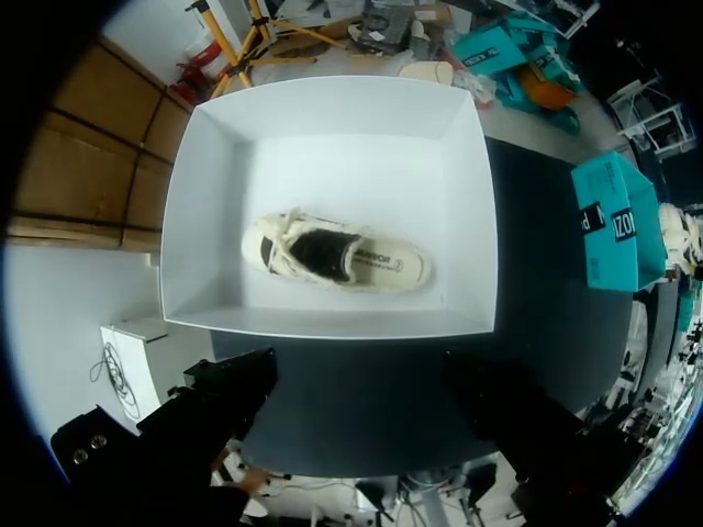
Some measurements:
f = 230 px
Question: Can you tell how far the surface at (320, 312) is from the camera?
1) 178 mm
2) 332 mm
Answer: 2

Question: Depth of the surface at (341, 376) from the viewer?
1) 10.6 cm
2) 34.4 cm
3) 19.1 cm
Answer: 2

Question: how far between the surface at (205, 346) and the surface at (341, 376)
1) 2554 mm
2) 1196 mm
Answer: 2

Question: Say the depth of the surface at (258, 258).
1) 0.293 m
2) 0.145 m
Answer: 1

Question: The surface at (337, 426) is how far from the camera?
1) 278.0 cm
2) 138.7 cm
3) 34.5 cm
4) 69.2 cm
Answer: 3

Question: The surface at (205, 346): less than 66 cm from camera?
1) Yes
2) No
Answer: 2

